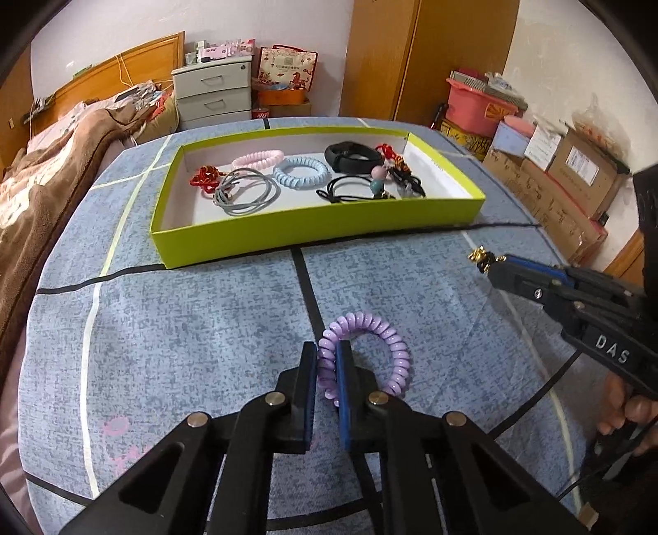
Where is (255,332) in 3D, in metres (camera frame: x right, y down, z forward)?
(-0.038, 0.027, 0.134)

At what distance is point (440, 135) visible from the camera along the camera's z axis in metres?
0.38

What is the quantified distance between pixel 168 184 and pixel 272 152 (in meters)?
0.12

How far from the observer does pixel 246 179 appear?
0.721 feet

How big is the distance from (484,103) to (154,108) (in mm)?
1444

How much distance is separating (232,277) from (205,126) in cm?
131.4

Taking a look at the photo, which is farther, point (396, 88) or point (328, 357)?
point (396, 88)

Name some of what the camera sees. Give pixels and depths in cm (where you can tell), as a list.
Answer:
- bed cover [186, 329]: 13.0 cm
- purple coil hair tie [364, 359]

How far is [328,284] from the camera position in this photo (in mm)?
158

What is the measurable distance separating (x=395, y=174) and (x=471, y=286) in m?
0.13

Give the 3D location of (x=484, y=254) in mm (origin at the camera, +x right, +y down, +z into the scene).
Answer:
(108, -19, 147)

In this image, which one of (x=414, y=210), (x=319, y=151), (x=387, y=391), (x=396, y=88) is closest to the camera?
(x=387, y=391)

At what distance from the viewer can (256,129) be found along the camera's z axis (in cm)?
30.0

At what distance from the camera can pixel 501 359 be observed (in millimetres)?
136

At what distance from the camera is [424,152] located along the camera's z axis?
261 mm

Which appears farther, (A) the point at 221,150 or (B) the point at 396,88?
(B) the point at 396,88

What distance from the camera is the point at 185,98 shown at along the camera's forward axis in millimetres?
846

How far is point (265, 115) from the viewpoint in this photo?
120.2 centimetres
